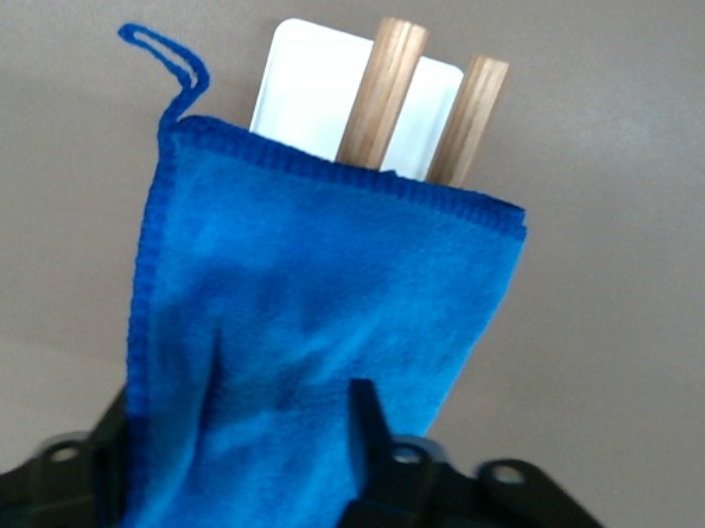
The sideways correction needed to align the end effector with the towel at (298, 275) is 0.6 inches to the right.
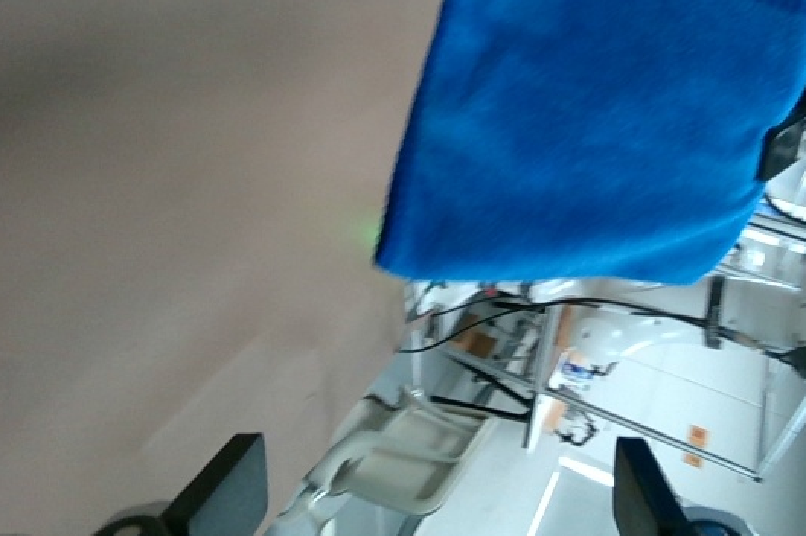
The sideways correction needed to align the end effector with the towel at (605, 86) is 2.1 inches to the right.
